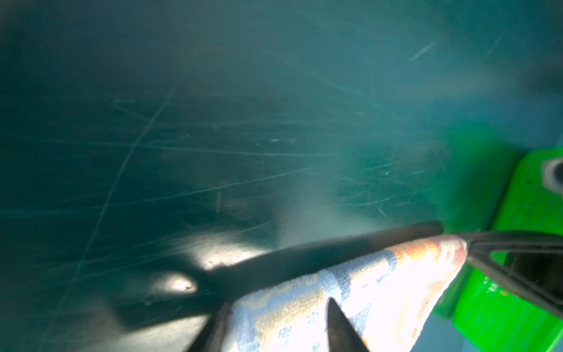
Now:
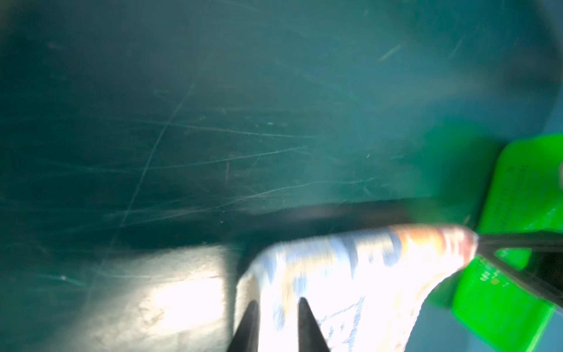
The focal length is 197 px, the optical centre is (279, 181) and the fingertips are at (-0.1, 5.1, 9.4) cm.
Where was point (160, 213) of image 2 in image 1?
[128, 259]
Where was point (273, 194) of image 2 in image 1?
[276, 225]
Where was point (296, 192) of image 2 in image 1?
[302, 220]
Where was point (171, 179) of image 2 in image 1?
[142, 217]
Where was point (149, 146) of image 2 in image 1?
[110, 177]
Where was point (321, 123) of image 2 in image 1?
[337, 137]
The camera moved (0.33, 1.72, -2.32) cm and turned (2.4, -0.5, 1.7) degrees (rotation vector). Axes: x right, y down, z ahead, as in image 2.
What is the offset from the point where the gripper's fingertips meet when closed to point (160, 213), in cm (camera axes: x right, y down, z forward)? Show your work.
Match in image 1: (128, 259)
Lens distortion: small
With the camera's turn undone = (128, 259) rotated by (-2.4, 0.5, -1.7) degrees = (131, 273)
Shift in y = 273 - 213 = 60 px
Pixels from centre = 273 - 181 = 92 px
Depth = (focal length * move down - pixels from centre * move ahead) / shift = (197 * 1.72 - 92 * (-2.32)) / 60 = (338.84 - (-213.44)) / 60 = 552.28 / 60 = 9.2 cm
Right of the camera = (x - centre x) * depth / focal length = (160 - 279) * 9.2 / 197 = -5.6 cm
Down from the camera = (y - centre y) * depth / focal length = (213 - 181) * 9.2 / 197 = 1.5 cm
From the fingertips = (right, down, depth) - fingertips = (-5.6, 1.5, 9.2) - (-0.1, 5.1, 9.4) = (-5.5, -3.6, -0.2) cm
Between the fingers? no
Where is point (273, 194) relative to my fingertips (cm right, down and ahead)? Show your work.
Match in image 1: (276, 225)
Lens distortion: small
With the camera's turn undone = (276, 225) rotated by (-2.4, 0.5, -1.7) degrees = (279, 234)
Shift in y = 234 - 194 = 40 px
Pixels from centre = 234 - 181 = 53 px
Depth = (focal length * move down - pixels from centre * move ahead) / shift = (197 * 1.72 - 53 * (-2.32)) / 40 = (338.84 - (-122.96)) / 40 = 461.8 / 40 = 11.5 cm
Right of the camera = (x - centre x) * depth / focal length = (273 - 279) * 11.5 / 197 = -0.4 cm
Down from the camera = (y - centre y) * depth / focal length = (194 - 181) * 11.5 / 197 = 0.8 cm
From the fingertips = (right, down, depth) - fingertips = (-0.4, 0.8, 11.5) - (-0.1, 5.1, 9.4) = (-0.3, -4.3, 2.1) cm
Between the fingers? no
